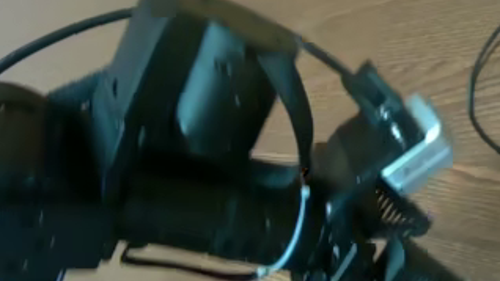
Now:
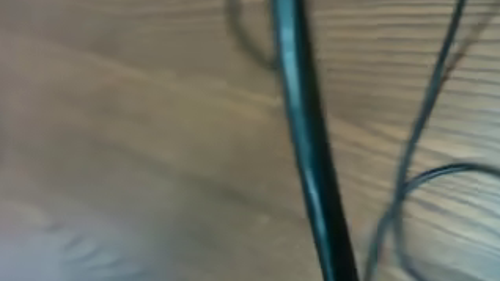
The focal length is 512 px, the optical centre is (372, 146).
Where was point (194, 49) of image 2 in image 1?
hidden
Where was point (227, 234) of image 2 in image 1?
hidden
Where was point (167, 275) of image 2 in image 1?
out of view
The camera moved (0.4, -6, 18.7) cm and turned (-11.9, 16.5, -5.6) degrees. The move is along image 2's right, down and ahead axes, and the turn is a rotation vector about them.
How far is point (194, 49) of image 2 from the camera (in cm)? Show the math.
In image 1: hidden, so can't triangulate
Depth ≈ 40.7 cm
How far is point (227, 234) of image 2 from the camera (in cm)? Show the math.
In image 1: hidden, so can't triangulate
Depth ≈ 38.0 cm
